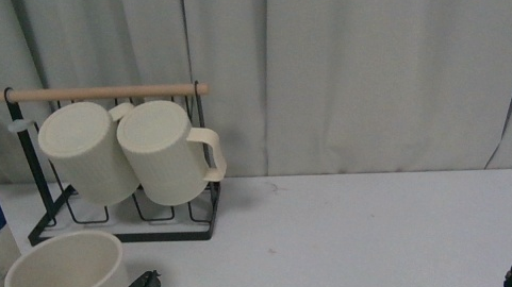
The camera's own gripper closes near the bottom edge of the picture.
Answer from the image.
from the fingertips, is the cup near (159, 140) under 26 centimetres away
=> no
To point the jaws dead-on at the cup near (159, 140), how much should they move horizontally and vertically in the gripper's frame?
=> 13.3 centimetres left, 11.2 centimetres down
